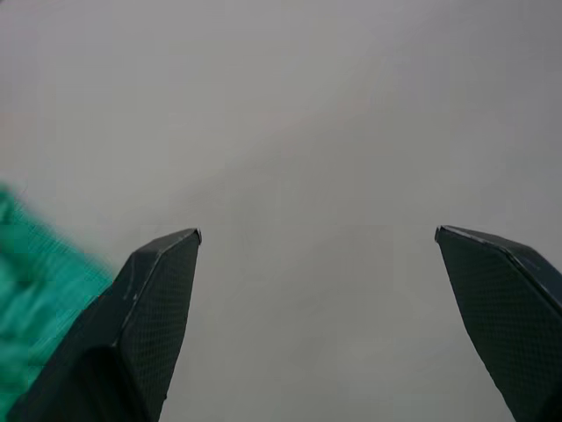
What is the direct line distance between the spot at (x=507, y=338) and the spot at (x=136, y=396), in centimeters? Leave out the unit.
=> 7.3
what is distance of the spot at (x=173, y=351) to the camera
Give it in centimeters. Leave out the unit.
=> 7.7
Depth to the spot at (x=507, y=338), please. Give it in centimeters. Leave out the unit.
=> 7.0
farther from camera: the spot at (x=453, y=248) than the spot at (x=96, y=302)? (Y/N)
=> Y
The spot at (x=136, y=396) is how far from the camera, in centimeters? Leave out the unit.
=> 6.0
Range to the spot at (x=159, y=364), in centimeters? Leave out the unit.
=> 6.8
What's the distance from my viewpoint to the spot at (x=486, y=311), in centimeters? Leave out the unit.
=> 7.7
